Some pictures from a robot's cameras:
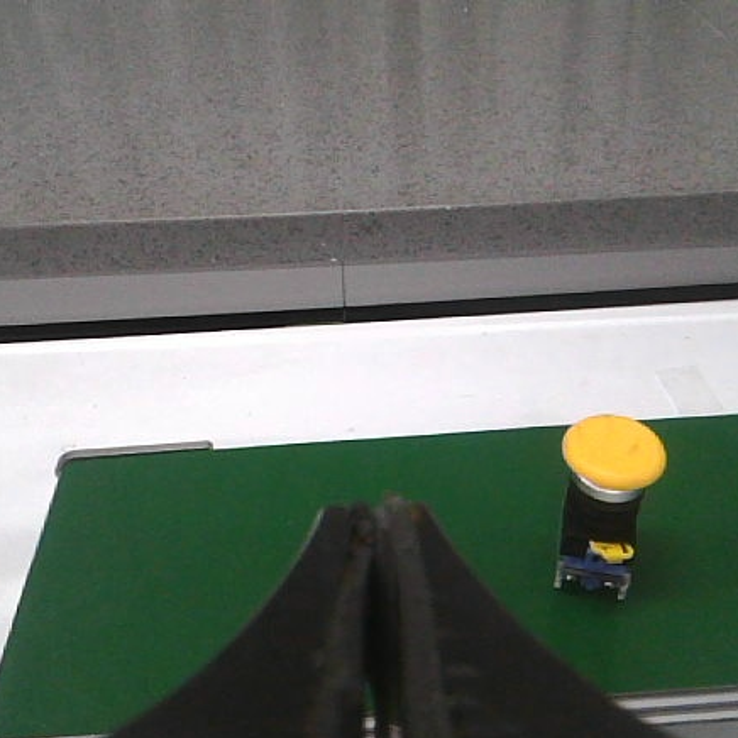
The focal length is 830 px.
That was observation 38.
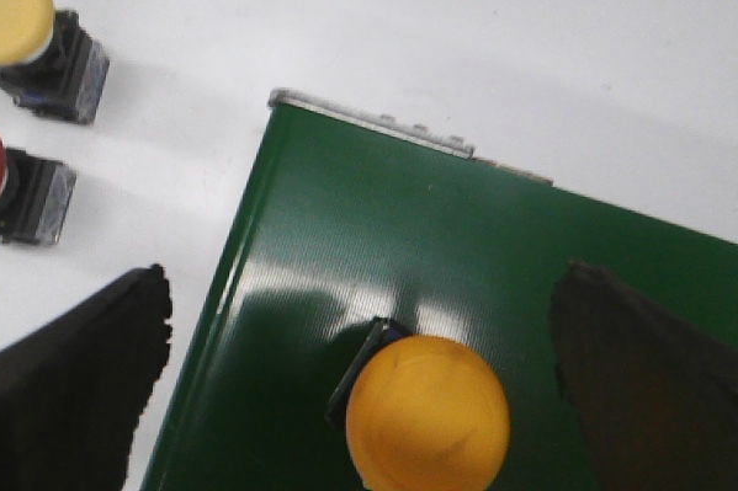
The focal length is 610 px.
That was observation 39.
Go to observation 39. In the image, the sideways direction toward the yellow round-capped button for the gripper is left.
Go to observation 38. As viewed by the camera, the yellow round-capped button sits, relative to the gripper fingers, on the right.
